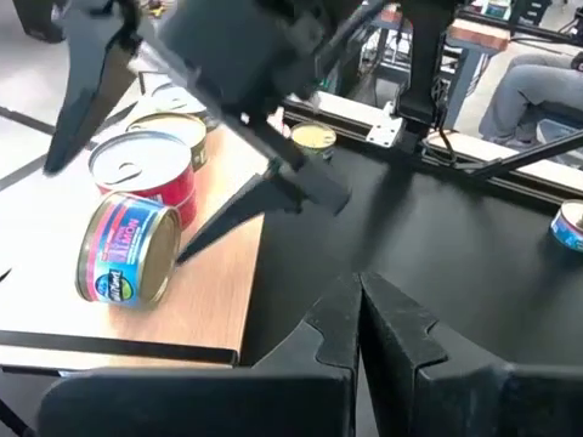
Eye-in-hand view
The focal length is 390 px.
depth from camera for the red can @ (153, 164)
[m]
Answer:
Around 0.358 metres.
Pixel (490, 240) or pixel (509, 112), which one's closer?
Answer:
Pixel (490, 240), it seems.
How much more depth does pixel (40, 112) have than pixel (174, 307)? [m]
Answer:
Around 2.116 metres, I think.
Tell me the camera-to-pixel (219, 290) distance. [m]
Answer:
I'd say 0.343 metres.
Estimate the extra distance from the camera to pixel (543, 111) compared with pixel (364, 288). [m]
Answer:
It's 1.816 metres deeper.
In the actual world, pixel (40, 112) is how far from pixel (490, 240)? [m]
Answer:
I get 2.648 metres.
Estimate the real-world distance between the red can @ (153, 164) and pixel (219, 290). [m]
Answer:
Best guess: 0.125 metres.
